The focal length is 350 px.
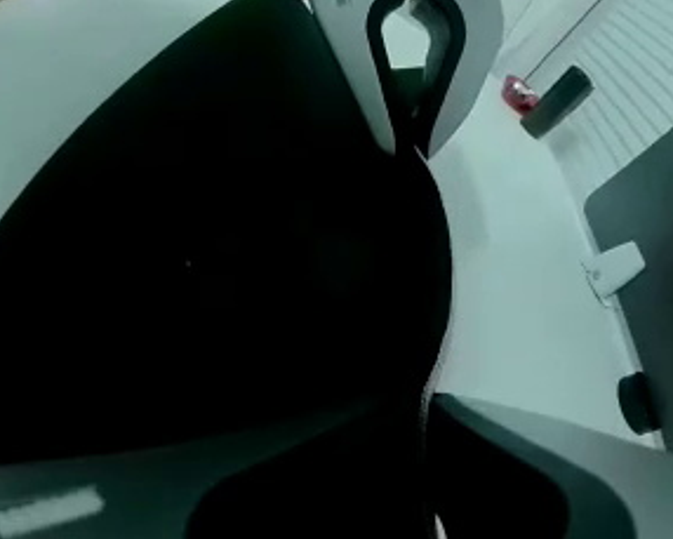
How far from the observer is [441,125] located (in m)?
0.168

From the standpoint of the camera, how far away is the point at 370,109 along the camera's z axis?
0.555 feet

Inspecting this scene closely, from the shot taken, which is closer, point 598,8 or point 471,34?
point 471,34

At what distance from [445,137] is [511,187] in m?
0.206

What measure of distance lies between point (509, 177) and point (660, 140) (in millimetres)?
170

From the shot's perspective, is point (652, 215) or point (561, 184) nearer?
point (652, 215)

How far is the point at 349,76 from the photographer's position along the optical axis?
0.530ft

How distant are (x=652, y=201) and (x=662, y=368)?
16.3 cm

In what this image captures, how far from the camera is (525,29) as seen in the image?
138.5cm

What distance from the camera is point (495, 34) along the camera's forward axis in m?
0.139

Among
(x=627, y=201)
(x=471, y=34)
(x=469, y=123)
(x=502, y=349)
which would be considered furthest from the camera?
(x=469, y=123)

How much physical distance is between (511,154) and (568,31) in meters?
0.359

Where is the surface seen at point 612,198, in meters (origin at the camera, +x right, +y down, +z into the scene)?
(0.294, -0.071, 0.304)

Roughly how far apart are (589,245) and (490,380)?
0.246 metres

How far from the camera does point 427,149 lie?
0.176 metres

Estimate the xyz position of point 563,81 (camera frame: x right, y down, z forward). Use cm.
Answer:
(29.7, -25.3, 37.2)

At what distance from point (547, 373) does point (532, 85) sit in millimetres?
570

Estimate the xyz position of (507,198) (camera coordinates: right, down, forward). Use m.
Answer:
(0.166, -0.068, 0.317)

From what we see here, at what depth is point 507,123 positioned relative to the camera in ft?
1.389

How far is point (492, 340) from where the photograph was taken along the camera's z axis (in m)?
0.221

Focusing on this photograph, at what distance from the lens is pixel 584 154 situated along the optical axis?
1.287ft

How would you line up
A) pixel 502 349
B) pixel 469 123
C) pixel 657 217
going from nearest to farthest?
pixel 502 349 < pixel 657 217 < pixel 469 123

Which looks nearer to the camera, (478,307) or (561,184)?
(478,307)
